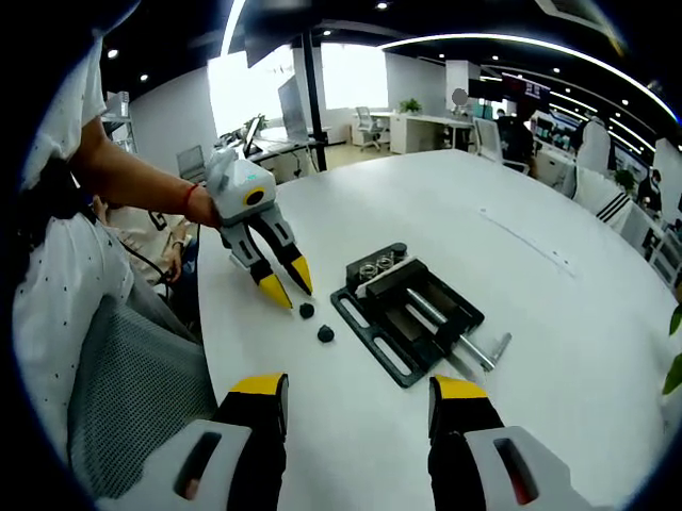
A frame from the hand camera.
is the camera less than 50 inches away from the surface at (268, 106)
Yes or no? No
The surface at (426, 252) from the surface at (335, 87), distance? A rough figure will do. 191 inches
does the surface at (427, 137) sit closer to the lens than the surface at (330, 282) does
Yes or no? No
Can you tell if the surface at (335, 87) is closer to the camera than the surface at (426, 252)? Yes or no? No
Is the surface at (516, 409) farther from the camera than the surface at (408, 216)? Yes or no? No
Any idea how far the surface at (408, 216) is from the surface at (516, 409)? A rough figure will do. 15 inches
